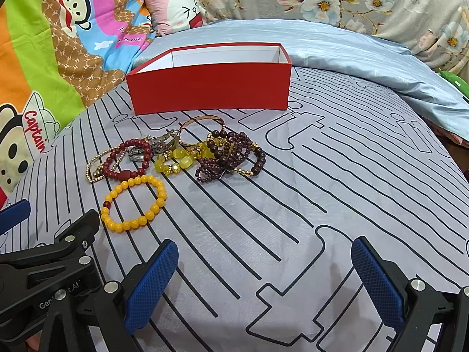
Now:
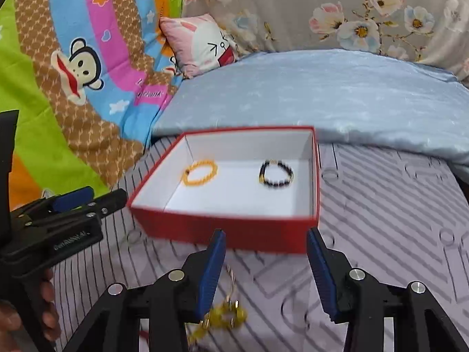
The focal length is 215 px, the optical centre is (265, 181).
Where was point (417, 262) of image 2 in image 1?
[374, 123]
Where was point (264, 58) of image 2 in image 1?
[231, 23]
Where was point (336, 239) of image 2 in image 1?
[303, 104]
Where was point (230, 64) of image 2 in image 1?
[200, 26]
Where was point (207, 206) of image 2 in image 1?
hidden
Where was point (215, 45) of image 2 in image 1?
[187, 9]
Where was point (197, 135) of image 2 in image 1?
[182, 50]
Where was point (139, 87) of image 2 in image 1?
[121, 32]
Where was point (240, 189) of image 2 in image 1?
hidden
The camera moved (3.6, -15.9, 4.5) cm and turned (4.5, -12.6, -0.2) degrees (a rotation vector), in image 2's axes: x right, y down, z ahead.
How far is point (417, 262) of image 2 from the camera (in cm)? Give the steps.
Same point in image 1: (374, 123)
Lens distortion: too large to triangulate
Depth: about 19.2 cm
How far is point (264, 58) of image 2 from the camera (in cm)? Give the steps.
Same point in image 1: (231, 23)
Lens distortion: too large to triangulate
Depth: about 92.9 cm
